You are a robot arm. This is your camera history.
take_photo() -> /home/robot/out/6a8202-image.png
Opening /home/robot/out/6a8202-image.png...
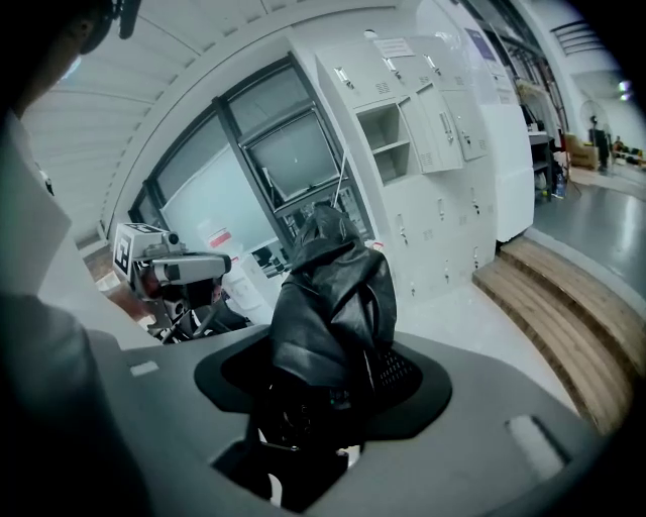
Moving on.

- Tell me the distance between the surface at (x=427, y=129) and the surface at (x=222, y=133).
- Around 1.92 m
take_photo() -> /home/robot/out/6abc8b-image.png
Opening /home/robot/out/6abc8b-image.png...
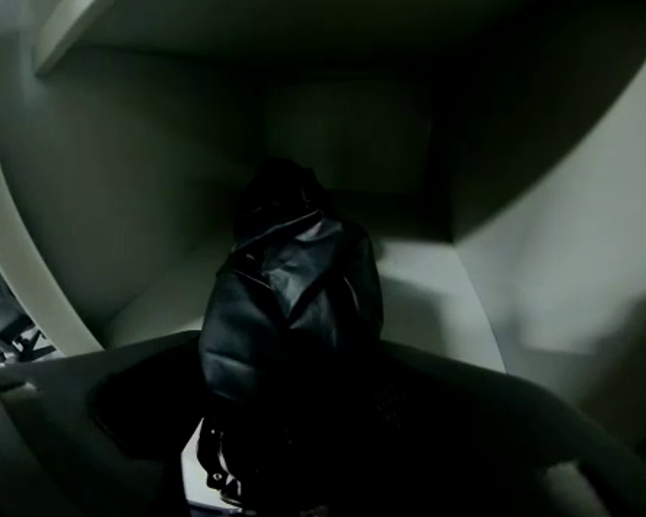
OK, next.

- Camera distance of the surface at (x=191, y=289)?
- Around 0.17 m
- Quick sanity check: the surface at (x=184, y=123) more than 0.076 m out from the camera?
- Yes
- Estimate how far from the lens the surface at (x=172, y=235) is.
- Around 0.19 m
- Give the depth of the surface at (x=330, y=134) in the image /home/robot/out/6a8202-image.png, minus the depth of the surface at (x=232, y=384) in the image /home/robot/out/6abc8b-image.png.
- 1.11 m
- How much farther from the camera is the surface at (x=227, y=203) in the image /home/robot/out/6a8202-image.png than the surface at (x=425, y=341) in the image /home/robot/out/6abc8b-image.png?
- 1.41 m
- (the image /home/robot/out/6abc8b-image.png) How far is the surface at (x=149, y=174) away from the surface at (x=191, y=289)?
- Around 0.11 m
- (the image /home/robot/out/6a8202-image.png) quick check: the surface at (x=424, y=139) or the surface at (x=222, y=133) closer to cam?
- The surface at (x=424, y=139)
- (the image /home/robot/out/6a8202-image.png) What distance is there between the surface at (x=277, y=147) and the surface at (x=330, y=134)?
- Around 0.60 m
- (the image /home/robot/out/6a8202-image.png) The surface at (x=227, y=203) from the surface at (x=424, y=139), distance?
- Around 1.90 m
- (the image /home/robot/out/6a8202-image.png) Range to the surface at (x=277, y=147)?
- Around 1.39 m
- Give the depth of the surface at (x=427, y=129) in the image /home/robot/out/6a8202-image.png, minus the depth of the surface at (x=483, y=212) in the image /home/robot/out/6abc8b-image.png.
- 0.35 m
